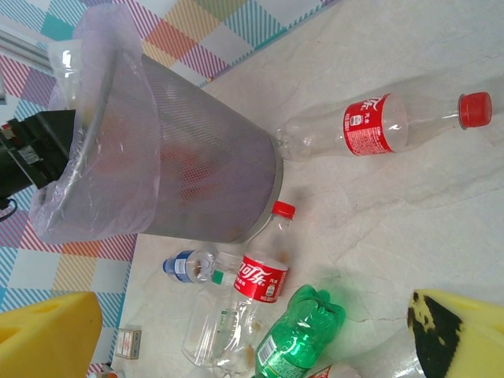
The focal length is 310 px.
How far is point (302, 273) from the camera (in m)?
0.409
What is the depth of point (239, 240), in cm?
49.9
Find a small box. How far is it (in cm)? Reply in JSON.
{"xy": [128, 338], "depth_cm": 68.3}
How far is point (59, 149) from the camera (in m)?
0.294
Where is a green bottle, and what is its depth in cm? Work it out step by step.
Pixel: (289, 350)
Endpoints: (274, 323), (319, 354)
Span in pixels = sqrt((319 - 274)**2 + (354 - 323)**2) = 55 px
Physical span ~ 5.6 cm
Depth = focal length * physical span / span in pixels = 310 * 5.6 / 55 = 31.6 cm
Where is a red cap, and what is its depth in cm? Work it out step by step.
Pixel: (475, 108)
Endpoints: (475, 93), (475, 126)
Span in pixels = 126 - 93 = 33 px
Physical span ~ 2.8 cm
Depth = focal length * physical span / span in pixels = 310 * 2.8 / 33 = 26.3 cm
